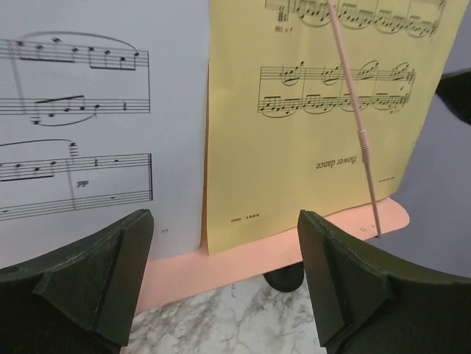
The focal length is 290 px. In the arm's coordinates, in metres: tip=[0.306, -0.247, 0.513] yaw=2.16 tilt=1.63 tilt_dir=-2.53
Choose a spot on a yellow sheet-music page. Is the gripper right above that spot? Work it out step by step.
Yellow sheet-music page: at (285, 153)
Spot straight below the gripper: (203, 255)
Offset right in the picture ≈ 0.035 m
Offset up in the picture ≈ 0.051 m
Picture right, in the arm's axes = (cos(yaw), sin(yaw)) = (cos(2.16), sin(2.16)) = (-0.556, 0.831)
Picture up, in the arm's axes = (-sin(yaw), cos(yaw)) = (-0.831, -0.556)
Move = offset right · picture right + offset up · picture up = 0.035 · (-0.556, 0.831) + 0.051 · (-0.831, -0.556) = (-0.062, 0.001) m
Goal = tip + move = (0.306, -0.247) + (-0.062, 0.001) = (0.244, -0.246) m
Distance to move = √((-0.062)² + 0.001²) = 0.062 m
Lined up (within 0.02 m)? 0.062 ≥ 0.02, so no
